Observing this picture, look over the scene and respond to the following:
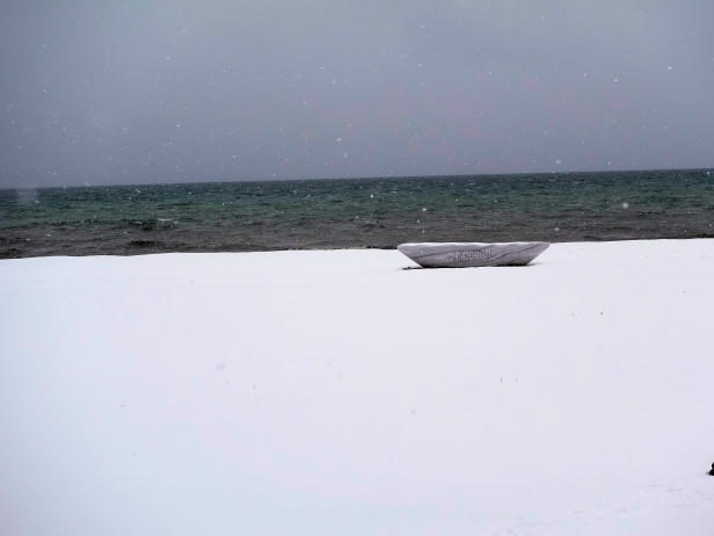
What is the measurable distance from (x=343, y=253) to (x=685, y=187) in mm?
52461

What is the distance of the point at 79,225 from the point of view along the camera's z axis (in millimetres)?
37747

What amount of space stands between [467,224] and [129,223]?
18.3 metres

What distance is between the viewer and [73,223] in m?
39.2

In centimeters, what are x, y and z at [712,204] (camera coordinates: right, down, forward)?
(1988, -353, 3930)

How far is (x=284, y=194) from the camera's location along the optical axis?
73258 millimetres

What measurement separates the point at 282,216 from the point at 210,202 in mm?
17931

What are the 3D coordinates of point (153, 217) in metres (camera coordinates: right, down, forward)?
(-11.93, -2.95, 41.73)

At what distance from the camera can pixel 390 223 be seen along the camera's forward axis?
116 ft

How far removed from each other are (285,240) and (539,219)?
13.0 metres

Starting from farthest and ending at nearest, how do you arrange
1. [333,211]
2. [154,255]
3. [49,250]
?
[333,211]
[49,250]
[154,255]

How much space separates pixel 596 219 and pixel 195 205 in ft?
98.6

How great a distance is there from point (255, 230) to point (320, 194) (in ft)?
127

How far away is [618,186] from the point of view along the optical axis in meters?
69.7

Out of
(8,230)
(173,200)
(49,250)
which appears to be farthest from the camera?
(173,200)

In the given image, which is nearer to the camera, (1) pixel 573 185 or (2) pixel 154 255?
(2) pixel 154 255

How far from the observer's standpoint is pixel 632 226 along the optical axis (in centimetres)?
2995

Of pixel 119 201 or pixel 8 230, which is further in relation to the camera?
pixel 119 201

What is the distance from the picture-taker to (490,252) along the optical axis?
504 inches

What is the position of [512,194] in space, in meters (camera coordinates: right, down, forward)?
(12.97, -6.11, 58.67)

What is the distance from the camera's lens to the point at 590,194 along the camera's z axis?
5521 cm

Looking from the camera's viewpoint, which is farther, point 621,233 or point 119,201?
point 119,201

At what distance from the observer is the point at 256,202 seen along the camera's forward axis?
56.1 metres
